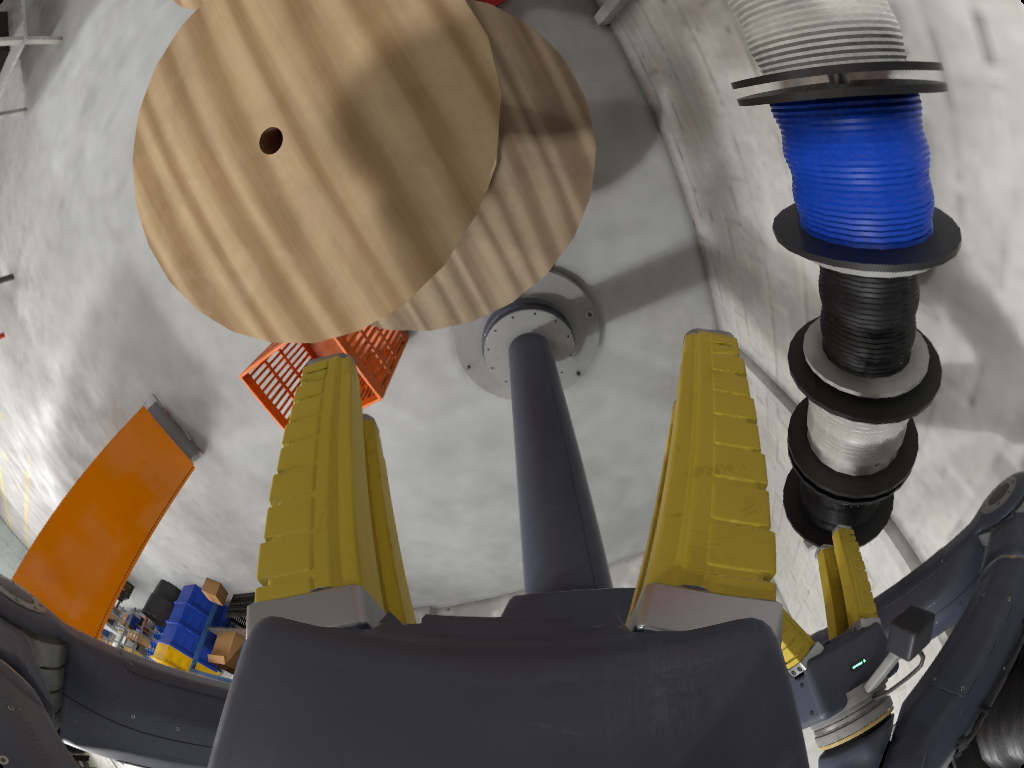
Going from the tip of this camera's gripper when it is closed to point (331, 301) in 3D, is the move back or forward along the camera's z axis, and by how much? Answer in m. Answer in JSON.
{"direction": "forward", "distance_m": 0.192}

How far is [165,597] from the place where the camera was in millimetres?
2651

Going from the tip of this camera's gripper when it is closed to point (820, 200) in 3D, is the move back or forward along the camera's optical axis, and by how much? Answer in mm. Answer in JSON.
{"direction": "forward", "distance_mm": 115}

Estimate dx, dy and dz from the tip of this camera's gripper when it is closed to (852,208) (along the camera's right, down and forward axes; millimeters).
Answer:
(316, -165, 85)

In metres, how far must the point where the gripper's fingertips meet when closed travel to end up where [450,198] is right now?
0.225

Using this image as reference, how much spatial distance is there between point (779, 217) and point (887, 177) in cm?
18.6

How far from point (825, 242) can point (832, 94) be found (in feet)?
0.540

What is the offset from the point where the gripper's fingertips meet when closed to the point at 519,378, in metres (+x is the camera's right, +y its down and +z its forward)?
(0.018, -0.016, 0.920)

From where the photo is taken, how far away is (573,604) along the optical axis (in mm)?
458

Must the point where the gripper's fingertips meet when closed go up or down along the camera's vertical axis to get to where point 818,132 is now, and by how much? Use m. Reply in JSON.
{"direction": "up", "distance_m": 0.231}

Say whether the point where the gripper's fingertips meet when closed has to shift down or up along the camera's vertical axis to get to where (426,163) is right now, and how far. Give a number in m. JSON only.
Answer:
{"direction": "up", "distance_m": 0.185}

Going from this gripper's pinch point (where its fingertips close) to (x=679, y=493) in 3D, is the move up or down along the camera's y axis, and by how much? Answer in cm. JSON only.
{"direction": "down", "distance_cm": 2.1}

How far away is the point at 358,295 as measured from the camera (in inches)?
13.32

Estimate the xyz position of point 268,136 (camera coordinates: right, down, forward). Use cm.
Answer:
(-22.9, -23.3, 25.8)

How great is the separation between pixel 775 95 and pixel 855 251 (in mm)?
165

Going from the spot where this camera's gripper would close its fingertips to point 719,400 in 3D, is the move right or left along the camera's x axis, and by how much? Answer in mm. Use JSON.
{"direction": "right", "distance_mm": 52}

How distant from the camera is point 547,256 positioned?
73.7cm

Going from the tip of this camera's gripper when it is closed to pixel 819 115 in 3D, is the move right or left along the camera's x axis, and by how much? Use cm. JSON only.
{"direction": "right", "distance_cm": 27.0}

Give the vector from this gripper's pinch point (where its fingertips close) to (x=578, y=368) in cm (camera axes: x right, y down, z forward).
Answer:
(25.5, -6.1, 132.5)

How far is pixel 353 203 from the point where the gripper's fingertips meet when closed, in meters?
0.258
